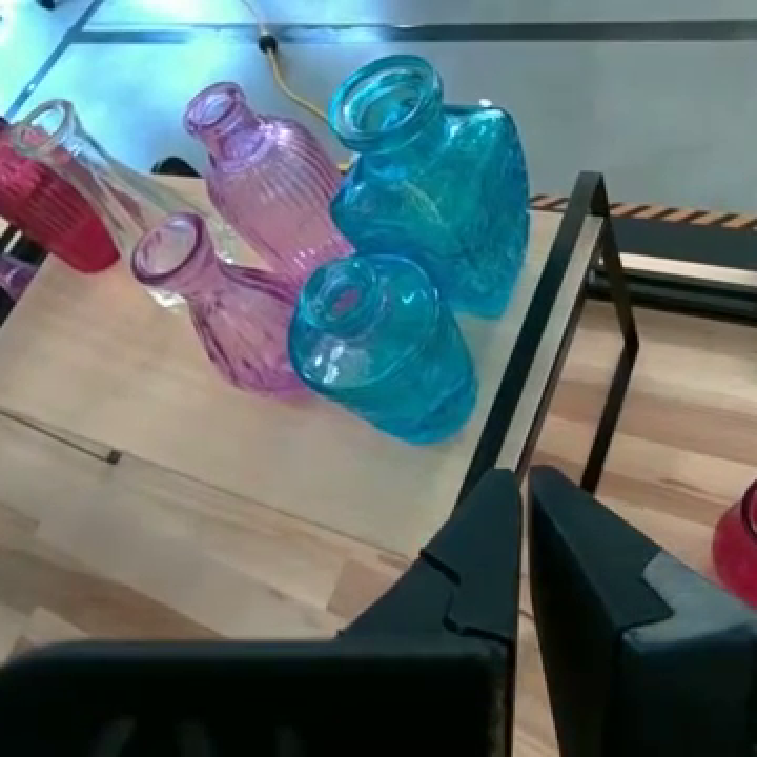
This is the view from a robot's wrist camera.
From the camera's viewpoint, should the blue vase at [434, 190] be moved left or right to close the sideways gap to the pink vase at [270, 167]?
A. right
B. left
B
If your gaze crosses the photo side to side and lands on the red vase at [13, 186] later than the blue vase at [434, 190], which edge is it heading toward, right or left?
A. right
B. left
B
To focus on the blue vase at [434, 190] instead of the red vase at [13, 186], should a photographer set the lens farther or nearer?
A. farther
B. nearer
B
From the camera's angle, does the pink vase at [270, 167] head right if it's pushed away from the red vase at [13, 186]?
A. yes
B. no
A
